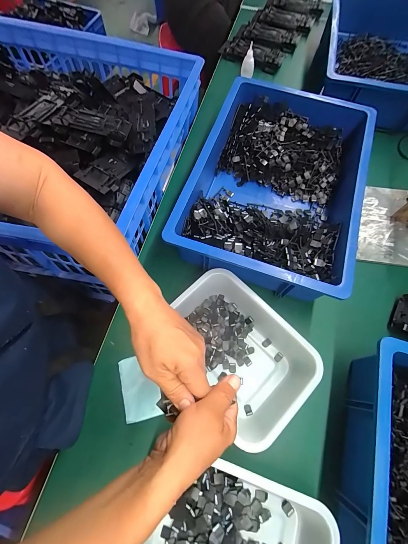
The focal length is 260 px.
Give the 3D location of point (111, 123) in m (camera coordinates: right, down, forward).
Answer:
(-0.221, -0.353, 0.611)

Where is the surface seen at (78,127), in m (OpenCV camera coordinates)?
(-0.290, -0.334, 0.594)

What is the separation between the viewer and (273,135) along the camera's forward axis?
22.91 inches

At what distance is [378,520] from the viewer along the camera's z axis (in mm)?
299

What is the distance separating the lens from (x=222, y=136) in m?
0.603

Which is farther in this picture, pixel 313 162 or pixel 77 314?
pixel 313 162

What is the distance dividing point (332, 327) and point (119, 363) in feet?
1.304

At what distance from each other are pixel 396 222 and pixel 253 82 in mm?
449

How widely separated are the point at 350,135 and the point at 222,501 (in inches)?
29.79

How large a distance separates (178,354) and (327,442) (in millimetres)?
348

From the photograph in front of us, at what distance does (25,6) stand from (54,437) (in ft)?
7.072

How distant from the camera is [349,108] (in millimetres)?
565

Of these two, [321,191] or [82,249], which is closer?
[82,249]

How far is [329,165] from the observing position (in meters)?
0.562

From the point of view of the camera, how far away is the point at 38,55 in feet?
2.438

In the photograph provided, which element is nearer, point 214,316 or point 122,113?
point 214,316

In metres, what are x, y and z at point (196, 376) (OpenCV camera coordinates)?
(-0.007, 0.108, 0.263)

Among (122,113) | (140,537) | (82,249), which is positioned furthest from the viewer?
(122,113)

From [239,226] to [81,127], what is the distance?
44.5 centimetres

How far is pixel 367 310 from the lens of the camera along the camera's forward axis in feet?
1.613

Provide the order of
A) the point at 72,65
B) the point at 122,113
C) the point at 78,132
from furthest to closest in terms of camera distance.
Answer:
the point at 72,65, the point at 122,113, the point at 78,132

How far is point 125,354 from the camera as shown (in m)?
0.461

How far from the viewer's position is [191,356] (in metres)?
0.262
